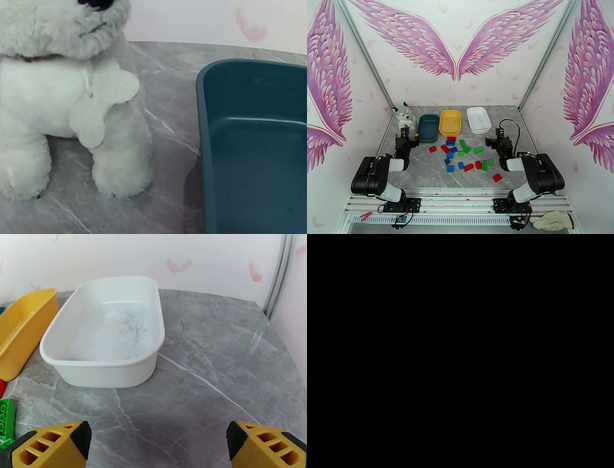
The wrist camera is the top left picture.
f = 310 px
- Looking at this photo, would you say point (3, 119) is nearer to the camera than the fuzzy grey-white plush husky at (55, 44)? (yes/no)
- No.
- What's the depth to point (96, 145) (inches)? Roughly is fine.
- Around 7 in.
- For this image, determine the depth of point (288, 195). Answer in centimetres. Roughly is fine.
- Estimated at 23 cm.
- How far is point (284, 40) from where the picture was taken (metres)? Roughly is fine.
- The camera is 0.43 m from point (284, 40).
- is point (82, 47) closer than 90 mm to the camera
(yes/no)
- No.
